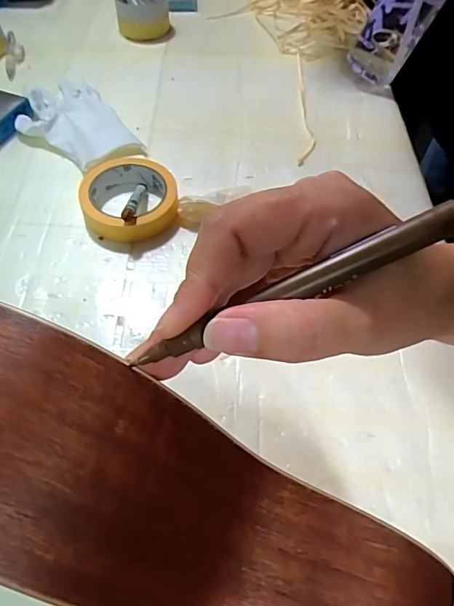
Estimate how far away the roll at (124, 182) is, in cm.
46.8
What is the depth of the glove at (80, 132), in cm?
54.9
